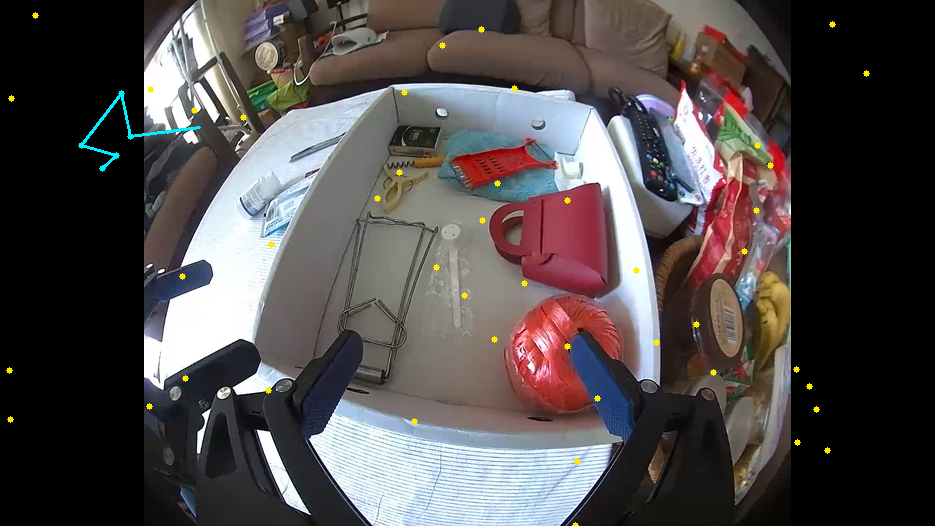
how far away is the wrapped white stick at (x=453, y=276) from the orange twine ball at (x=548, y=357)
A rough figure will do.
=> About 145 millimeters
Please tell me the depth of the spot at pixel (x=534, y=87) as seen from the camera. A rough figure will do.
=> About 748 millimeters
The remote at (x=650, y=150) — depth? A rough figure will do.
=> About 215 millimeters
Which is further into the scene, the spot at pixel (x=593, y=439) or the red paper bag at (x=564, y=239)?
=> The red paper bag at (x=564, y=239)
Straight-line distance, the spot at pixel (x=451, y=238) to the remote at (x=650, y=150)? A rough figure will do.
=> About 265 millimeters
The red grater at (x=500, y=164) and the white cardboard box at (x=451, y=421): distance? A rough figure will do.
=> About 303 millimeters
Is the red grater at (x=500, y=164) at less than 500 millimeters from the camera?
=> Yes
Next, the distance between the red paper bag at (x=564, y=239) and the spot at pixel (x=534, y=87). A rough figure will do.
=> About 835 millimeters
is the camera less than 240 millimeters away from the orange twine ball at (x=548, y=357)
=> Yes
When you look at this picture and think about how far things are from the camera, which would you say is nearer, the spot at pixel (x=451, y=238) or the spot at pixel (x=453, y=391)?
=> The spot at pixel (x=453, y=391)
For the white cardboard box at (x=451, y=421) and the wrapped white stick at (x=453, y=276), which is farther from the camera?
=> The wrapped white stick
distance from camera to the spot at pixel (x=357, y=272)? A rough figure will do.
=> About 271 millimeters
